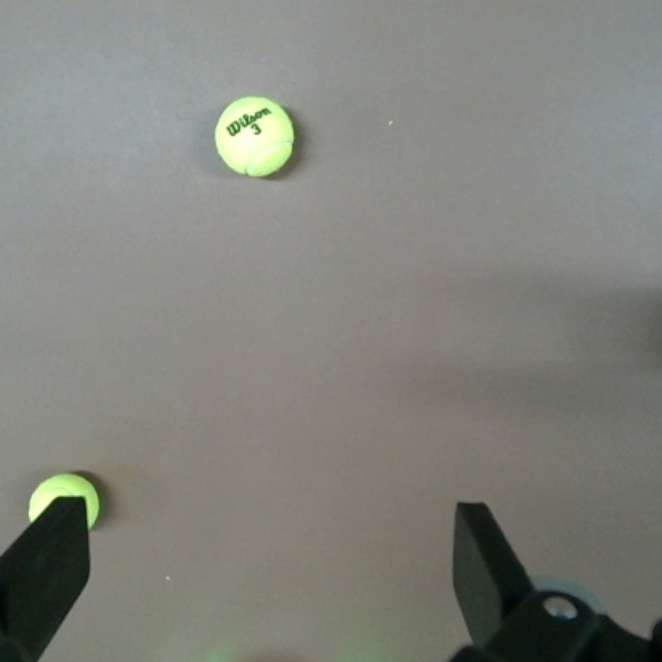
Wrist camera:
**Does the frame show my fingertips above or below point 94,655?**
above

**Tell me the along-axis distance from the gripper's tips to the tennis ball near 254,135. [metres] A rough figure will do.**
~0.38 m

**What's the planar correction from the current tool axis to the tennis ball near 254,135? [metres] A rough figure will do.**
left: 0.04 m, up: 0.17 m

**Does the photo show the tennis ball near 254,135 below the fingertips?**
no

